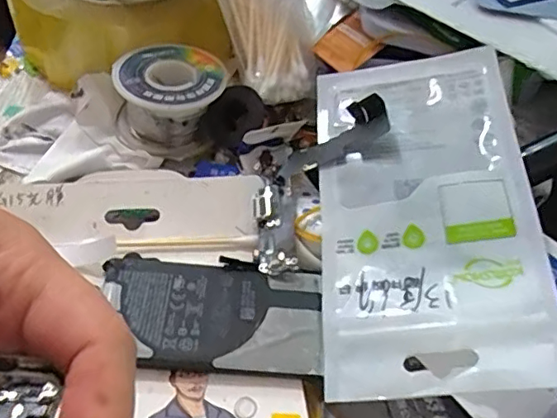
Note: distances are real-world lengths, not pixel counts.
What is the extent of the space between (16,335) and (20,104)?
18.6cm

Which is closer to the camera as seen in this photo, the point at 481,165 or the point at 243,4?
the point at 481,165

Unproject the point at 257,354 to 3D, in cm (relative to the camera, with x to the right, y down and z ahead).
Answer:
(-0.7, 5.1, 19.8)

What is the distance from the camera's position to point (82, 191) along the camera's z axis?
0.238m

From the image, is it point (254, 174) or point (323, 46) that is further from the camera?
point (323, 46)

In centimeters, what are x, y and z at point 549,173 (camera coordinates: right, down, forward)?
(11.3, -1.5, 23.2)

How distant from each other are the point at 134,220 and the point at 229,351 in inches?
2.94

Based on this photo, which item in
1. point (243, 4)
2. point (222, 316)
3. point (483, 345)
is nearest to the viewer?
point (483, 345)

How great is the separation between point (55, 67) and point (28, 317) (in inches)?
7.89

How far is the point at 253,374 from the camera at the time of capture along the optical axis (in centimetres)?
19.7

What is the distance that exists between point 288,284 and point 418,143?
0.079 m

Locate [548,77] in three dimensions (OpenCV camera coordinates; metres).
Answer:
(0.116, -0.057, 0.238)

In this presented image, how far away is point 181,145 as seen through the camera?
279 mm

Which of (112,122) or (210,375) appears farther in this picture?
(112,122)

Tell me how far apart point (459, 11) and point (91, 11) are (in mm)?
182

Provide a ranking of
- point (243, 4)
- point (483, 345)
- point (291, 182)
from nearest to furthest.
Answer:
point (483, 345), point (291, 182), point (243, 4)

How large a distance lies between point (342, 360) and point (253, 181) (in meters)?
0.090

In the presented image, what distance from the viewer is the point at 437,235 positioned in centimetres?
20.8

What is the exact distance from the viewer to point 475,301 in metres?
0.191

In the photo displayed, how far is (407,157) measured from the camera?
0.226 metres

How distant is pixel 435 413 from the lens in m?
0.203

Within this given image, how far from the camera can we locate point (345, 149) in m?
0.235

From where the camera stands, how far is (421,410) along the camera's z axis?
0.204m
